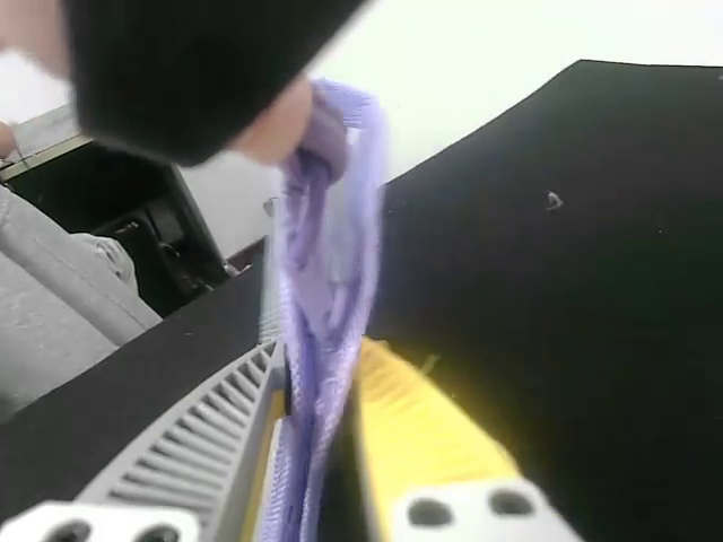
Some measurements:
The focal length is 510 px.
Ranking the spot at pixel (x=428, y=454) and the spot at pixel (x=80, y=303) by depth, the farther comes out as the spot at pixel (x=80, y=303).
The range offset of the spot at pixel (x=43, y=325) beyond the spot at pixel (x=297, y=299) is 39.3 cm.
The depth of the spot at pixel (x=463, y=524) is 7.2 cm.
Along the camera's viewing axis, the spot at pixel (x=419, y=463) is 8.2 cm out.
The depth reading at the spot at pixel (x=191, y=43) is 5.9 cm.
